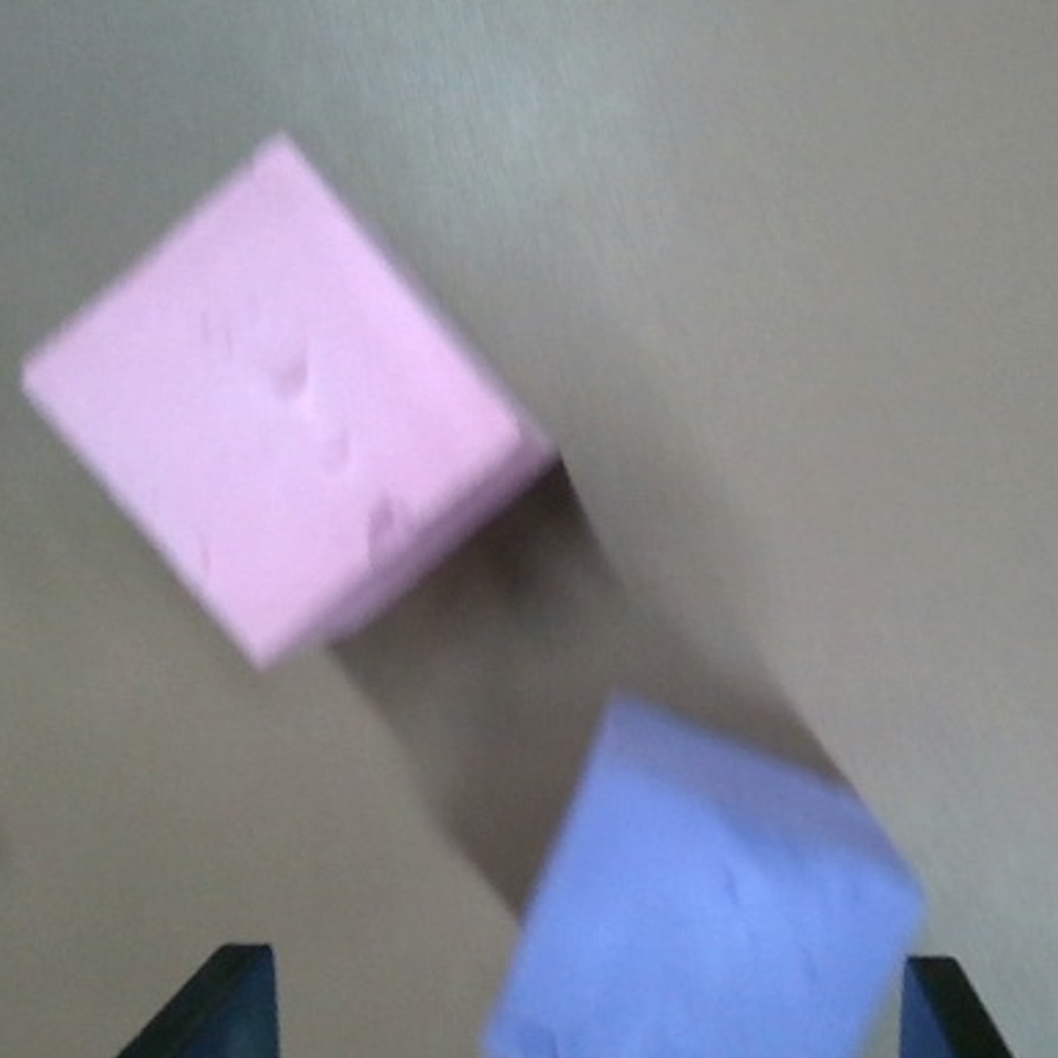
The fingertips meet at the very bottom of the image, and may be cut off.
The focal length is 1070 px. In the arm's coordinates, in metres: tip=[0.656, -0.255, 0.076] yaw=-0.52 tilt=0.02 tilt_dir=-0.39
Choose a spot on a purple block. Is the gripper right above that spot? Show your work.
Purple block: at (724, 913)
Where the gripper would land: (595, 952)
Offset right in the picture ~ 0.022 m
Offset up in the picture ~ 0.007 m
Picture right, in the arm's axes = (cos(yaw), sin(yaw)) = (cos(-0.52), sin(-0.52)) = (0.868, -0.497)
Picture up, in the arm's axes = (-sin(yaw), cos(yaw)) = (0.497, 0.868)
Move = offset right * picture right + offset up * picture up = 0.022 * (0.868, -0.497) + 0.007 * (0.497, 0.868) = (0.023, -0.005) m
Target = tip + move = (0.656, -0.255) + (0.023, -0.005) = (0.679, -0.260) m
Distance to move = sqrt(0.023**2 + (-0.005)**2) = 0.024 m
Lined up (within 0.02 m)? 0.024 >= 0.02, so no
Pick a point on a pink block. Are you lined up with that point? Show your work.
Pink block: at (259, 391)
Where the gripper would land: (595, 952)
Offset right in the picture ~ -0.053 m
Offset up in the picture ~ 0.098 m
Picture right, in the arm's axes = (cos(yaw), sin(yaw)) = (cos(-0.52), sin(-0.52)) = (0.868, -0.497)
Picture up, in the arm's axes = (-sin(yaw), cos(yaw)) = (0.497, 0.868)
Move = offset right * picture right + offset up * picture up = -0.053 * (0.868, -0.497) + 0.098 * (0.497, 0.868) = (0.003, 0.111) m
Target = tip + move = (0.656, -0.255) + (0.003, 0.111) = (0.659, -0.144) m
Distance to move = sqrt(0.003**2 + 0.111**2) = 0.111 m
Lined up (within 0.02 m)? 0.111 >= 0.02, so no
